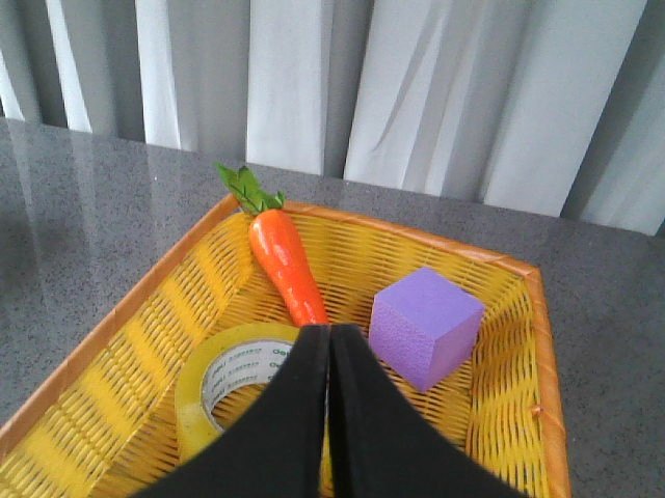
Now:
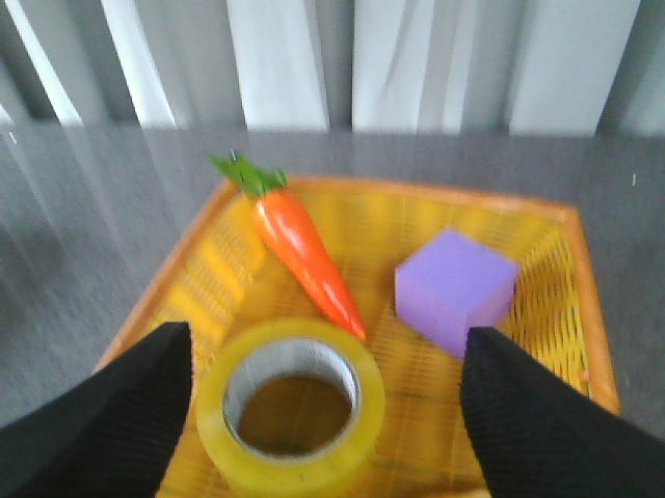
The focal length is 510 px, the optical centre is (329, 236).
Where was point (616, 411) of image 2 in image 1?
[561, 439]
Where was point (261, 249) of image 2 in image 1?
[249, 264]
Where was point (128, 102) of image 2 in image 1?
[139, 118]
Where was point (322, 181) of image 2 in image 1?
[316, 210]
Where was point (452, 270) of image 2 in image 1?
[426, 301]
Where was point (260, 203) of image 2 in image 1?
[257, 219]
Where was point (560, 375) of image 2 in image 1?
[513, 407]
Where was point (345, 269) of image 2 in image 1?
[325, 294]
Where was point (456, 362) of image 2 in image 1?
[419, 390]
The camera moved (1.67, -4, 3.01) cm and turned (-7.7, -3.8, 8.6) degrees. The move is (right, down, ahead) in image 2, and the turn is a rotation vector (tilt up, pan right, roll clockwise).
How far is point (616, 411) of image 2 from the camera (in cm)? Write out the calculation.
Match in image 1: (561, 439)
Lens distortion: small
Without the rotation = (561, 439) rotated by (7.7, 3.8, -8.6) degrees = (616, 330)
Shift in y = 330 - 411 = -81 px
Pixels from centre = 330 - 236 = 94 px
Depth = (focal length * move down - pixels from centre * move ahead) / shift = (510 * (-4) - 94 * 3.01) / (-81) = (-2040 - 282.94) / (-81) = -2322.94 / (-81) = 28.7 cm
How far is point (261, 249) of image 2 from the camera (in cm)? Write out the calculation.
Match in image 1: (249, 264)
Lens distortion: small
Without the rotation = (249, 264) rotated by (7.7, 3.8, -8.6) degrees = (283, 205)
Shift in y = 205 - 249 = -44 px
Pixels from centre = 205 - 236 = -31 px
Depth = (focal length * move down - pixels from centre * move ahead) / shift = (510 * (-4) - (-31) * 3.01) / (-44) = (-2040 - (-93.31)) / (-44) = -1946.69 / (-44) = 44.2 cm
